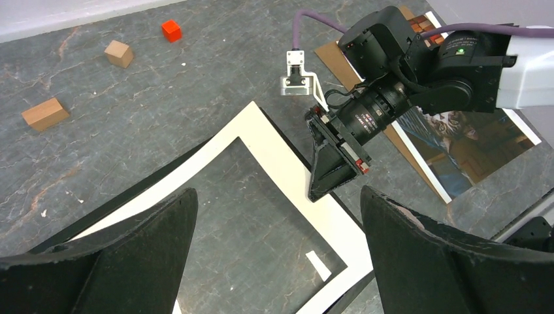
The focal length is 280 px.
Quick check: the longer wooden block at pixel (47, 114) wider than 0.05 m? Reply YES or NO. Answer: NO
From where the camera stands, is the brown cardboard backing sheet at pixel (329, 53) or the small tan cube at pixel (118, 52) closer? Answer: small tan cube
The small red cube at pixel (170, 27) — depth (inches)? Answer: 20.5
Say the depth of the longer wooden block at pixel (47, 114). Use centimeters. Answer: 42.5
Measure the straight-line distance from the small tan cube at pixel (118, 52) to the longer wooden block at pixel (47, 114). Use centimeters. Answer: 14.8
